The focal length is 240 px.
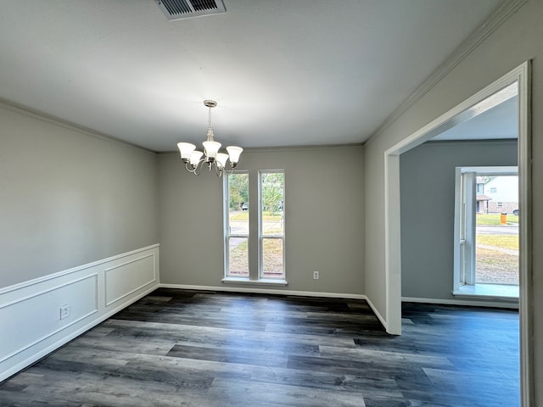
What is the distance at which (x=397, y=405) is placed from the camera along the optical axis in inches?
70.6

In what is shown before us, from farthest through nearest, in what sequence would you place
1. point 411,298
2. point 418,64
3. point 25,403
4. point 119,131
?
point 411,298 → point 119,131 → point 25,403 → point 418,64

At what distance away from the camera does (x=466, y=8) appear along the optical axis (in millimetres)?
1103

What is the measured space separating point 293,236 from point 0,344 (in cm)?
338

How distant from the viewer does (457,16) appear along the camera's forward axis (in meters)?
1.15

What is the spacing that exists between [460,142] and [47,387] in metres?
5.48

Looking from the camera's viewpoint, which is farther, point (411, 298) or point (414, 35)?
point (411, 298)

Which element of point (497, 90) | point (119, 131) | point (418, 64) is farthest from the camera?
point (119, 131)

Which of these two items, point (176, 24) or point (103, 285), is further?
point (103, 285)

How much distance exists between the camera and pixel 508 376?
2070 mm

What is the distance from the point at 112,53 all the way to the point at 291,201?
9.65ft

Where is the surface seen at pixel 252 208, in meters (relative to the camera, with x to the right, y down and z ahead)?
(-0.33, 0.08, 4.04)

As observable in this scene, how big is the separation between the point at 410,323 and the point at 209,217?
332 centimetres

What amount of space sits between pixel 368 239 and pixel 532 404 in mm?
2624

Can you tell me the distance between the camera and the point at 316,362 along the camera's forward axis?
2.28 meters

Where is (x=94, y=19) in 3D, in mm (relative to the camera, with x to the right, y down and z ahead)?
(-865, -898, 1149)

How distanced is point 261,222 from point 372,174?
75.8 inches

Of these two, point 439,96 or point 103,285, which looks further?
point 103,285

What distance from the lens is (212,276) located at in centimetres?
413

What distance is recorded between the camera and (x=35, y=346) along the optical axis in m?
2.31

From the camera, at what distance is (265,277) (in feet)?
13.4

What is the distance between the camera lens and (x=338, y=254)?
3.80 metres

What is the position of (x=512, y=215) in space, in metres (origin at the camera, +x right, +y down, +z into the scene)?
(3.68, 0.19, 3.60)
